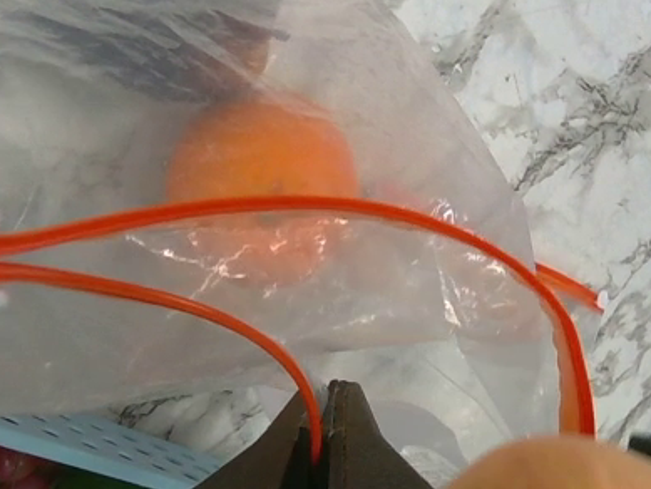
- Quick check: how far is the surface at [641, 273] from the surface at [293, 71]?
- 373 millimetres
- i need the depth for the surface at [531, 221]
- 436 millimetres
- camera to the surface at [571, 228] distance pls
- 464 millimetres
